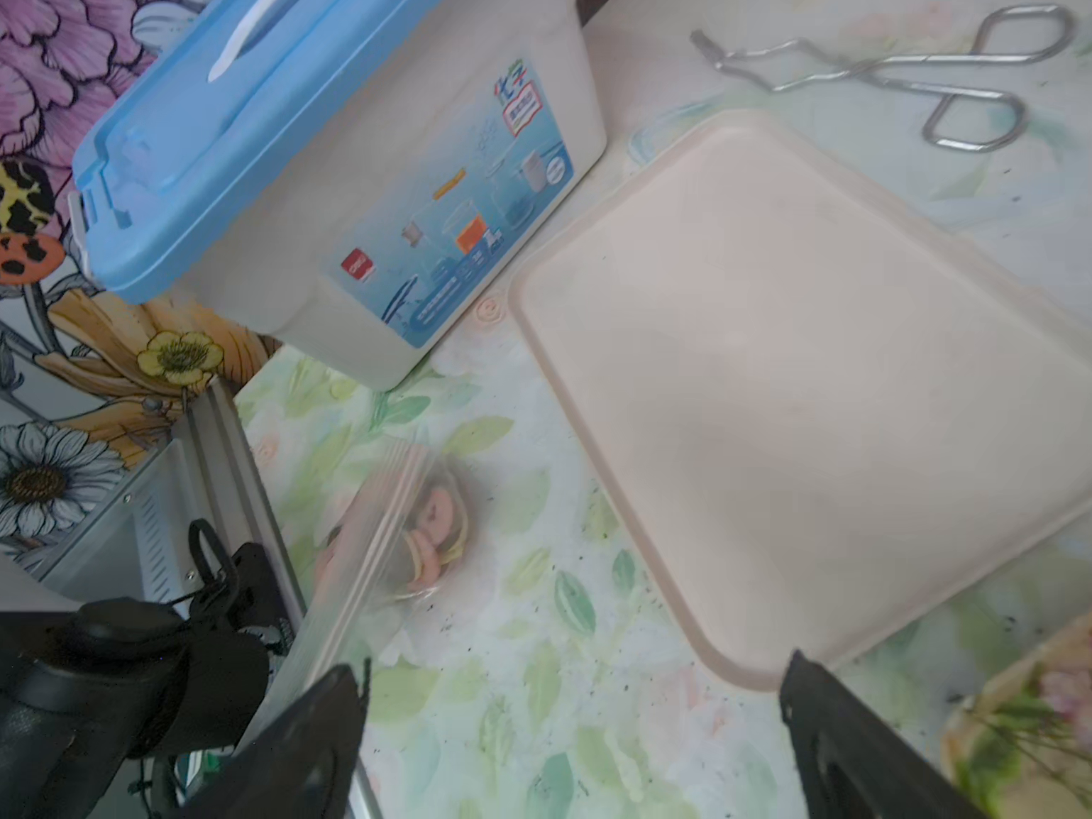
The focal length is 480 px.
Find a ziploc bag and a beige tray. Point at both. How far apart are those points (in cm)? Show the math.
Ziploc bag: at (401, 530), depth ≈ 25.8 cm
Beige tray: at (846, 418), depth ≈ 24.4 cm
Gap in the image plane ≈ 24.0 cm
Depth gap = 25.8 - 24.4 = 1.4 cm
Straight-line distance = sqrt(gap in the image plane^2 + depth gap^2) = sqrt(24.0^2 + 1.4^2) = 24.0 cm
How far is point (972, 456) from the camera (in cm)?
21.7
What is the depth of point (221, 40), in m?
0.325
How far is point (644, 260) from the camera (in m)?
0.335
